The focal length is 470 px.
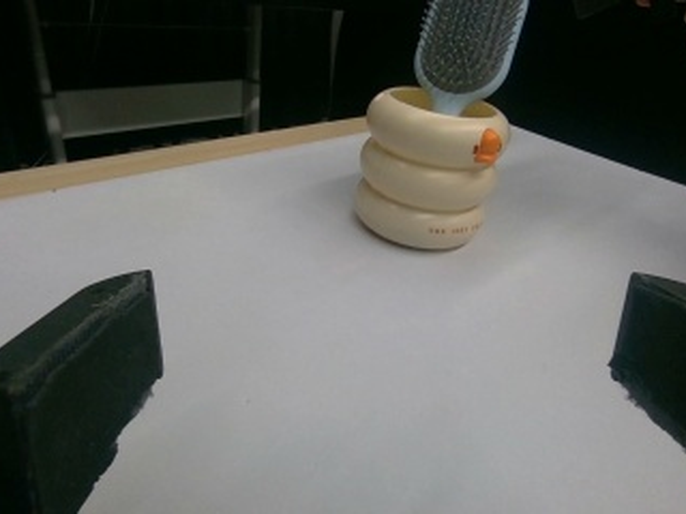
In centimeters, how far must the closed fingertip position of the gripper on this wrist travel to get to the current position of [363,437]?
11.9

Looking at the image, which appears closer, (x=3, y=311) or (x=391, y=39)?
(x=3, y=311)

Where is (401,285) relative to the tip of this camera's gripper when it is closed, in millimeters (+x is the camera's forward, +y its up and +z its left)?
(197, -12, -29)

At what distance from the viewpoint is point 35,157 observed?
4.800 feet

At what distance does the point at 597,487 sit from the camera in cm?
20.1

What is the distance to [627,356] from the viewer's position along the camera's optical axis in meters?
0.088

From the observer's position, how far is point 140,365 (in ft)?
0.251

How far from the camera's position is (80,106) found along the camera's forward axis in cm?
155.0

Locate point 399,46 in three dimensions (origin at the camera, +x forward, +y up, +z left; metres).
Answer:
(1.488, 0.678, -0.183)

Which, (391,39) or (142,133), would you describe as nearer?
(391,39)

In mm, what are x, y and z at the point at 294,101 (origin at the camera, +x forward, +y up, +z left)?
(2120, 708, 219)

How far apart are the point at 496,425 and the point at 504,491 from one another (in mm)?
34

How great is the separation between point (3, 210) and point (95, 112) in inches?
58.56

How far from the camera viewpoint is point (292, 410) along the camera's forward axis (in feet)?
0.703

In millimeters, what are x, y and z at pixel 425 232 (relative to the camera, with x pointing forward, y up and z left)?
(331, 18, -59)

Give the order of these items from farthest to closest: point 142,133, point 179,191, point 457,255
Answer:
1. point 142,133
2. point 179,191
3. point 457,255

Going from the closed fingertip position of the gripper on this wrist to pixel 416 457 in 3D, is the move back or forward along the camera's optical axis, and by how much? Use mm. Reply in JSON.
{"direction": "forward", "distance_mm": 89}

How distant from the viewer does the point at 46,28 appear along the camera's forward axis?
4.685ft

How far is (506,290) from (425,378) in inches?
4.50

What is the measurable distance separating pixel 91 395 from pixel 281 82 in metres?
2.122

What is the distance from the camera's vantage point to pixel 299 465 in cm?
19.2

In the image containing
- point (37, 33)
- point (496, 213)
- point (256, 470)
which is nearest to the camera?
point (256, 470)

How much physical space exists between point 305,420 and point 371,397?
0.117 feet

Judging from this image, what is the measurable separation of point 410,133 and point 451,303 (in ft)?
0.371

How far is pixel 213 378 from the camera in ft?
0.735

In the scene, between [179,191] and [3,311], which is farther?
[179,191]

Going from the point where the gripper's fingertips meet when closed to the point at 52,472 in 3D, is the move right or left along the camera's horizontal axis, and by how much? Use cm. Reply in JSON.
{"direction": "left", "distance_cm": 4.5}
